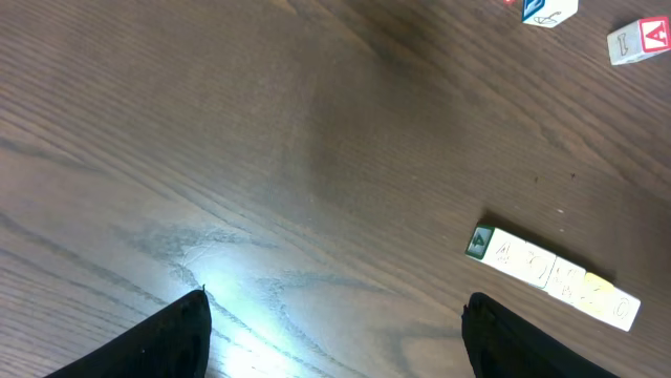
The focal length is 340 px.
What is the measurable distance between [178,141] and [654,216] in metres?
0.44

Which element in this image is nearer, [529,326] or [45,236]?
[529,326]

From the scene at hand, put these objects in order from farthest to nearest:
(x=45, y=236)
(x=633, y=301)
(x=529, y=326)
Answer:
(x=633, y=301), (x=45, y=236), (x=529, y=326)

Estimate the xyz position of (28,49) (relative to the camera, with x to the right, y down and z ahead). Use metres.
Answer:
(-0.235, -0.106, 0.256)

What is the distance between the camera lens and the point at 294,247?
281mm

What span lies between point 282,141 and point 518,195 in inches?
8.48

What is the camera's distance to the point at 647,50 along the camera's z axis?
289 millimetres

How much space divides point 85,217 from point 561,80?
42.4 cm

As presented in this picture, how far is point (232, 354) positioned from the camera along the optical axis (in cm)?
27.6

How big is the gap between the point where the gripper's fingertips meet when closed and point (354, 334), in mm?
213

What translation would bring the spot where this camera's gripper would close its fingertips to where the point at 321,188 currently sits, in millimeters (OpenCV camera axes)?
(-13, -35, 189)

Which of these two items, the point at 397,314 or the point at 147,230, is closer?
the point at 147,230

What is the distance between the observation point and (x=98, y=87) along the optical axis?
0.861 ft

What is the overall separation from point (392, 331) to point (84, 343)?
24.6 cm

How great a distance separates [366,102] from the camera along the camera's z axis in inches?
11.39

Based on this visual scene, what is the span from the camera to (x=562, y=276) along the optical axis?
0.922 ft

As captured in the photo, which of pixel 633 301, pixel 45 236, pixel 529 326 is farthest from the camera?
pixel 633 301

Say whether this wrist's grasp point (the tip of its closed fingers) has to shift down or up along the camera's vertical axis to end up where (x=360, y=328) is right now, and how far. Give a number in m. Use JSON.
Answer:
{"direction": "down", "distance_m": 0.083}

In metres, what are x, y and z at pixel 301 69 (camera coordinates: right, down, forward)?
(-0.030, -0.100, 0.282)

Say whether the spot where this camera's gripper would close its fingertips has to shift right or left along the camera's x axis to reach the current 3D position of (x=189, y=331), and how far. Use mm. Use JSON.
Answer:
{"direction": "left", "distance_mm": 36}

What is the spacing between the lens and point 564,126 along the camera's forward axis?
31.3 centimetres

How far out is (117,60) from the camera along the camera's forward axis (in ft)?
0.87

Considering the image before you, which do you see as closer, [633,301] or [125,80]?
[125,80]

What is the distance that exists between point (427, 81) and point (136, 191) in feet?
0.84

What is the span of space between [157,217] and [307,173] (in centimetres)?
12.4

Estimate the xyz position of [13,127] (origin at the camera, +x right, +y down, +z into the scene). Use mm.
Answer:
(-245, -47, 255)

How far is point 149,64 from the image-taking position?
26.7 cm
